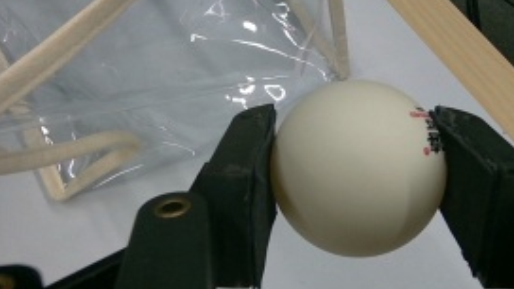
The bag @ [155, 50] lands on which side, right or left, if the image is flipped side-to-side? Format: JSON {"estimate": "right"}
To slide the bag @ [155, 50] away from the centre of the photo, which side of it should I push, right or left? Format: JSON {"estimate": "right"}
